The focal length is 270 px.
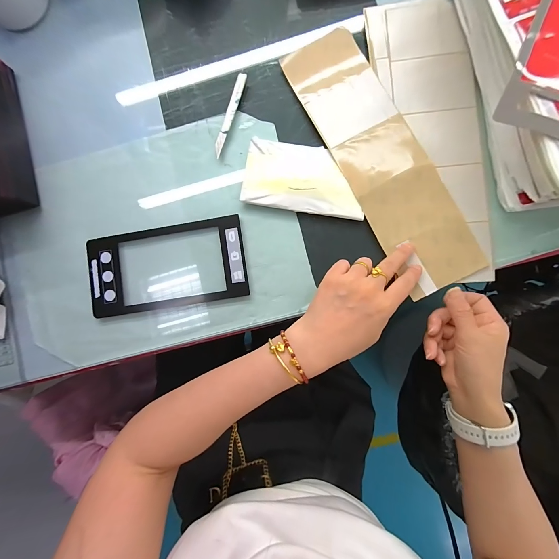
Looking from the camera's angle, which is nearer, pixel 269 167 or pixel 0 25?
pixel 269 167

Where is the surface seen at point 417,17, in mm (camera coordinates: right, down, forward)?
(169, -322, 335)

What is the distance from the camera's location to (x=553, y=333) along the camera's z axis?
76.2 cm

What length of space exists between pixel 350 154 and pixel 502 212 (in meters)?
0.183

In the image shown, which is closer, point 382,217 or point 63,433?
point 382,217

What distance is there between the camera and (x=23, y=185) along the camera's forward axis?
1.123 feet

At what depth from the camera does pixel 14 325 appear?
0.352m

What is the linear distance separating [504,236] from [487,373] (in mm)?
157

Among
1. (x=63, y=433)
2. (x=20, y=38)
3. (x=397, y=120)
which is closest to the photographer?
(x=397, y=120)

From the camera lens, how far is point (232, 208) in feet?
1.107

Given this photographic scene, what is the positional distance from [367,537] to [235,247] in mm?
296

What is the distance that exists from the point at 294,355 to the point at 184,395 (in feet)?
0.408

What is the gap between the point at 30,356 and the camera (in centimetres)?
34.8

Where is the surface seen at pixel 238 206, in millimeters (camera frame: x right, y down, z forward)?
(-50, -90, 337)

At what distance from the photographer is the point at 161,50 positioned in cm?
36.5

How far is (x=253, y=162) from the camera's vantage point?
0.336 m

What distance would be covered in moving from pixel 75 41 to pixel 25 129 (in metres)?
0.185

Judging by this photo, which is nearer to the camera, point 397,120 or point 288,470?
point 397,120

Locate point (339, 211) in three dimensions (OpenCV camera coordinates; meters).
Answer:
(0.070, -0.080, 0.323)

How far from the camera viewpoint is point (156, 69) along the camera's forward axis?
14.42 inches

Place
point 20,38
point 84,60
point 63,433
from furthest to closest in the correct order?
point 63,433
point 84,60
point 20,38

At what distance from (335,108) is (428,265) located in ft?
0.723

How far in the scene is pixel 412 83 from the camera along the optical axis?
32.9cm
